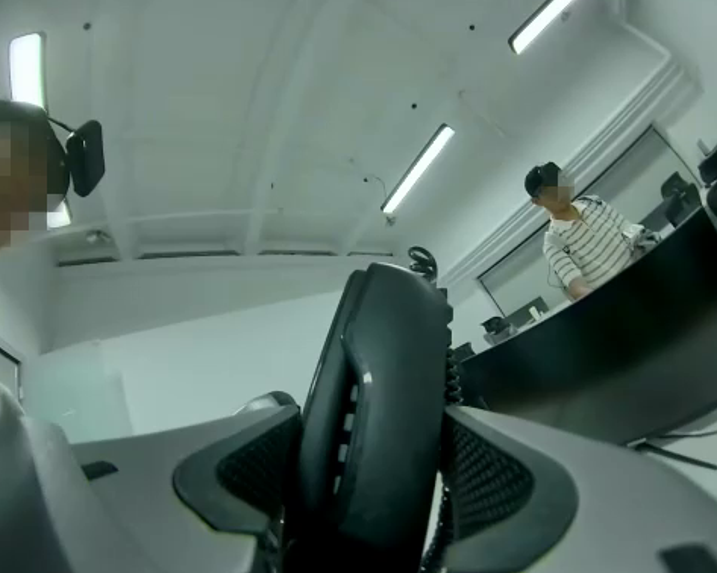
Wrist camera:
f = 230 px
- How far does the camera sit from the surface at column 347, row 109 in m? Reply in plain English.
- The estimated depth of the surface at column 347, row 109 from the camera is 2.04 m.
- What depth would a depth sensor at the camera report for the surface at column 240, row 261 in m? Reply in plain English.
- Looking through the camera, the surface at column 240, row 261 is about 2.79 m away.
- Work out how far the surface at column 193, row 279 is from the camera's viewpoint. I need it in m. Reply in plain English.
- The surface at column 193, row 279 appears at a camera distance of 2.35 m.
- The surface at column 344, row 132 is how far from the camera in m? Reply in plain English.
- The camera sees the surface at column 344, row 132 at a depth of 2.26 m.
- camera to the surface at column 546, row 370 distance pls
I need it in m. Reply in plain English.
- The surface at column 546, row 370 has a depth from the camera of 0.39 m.
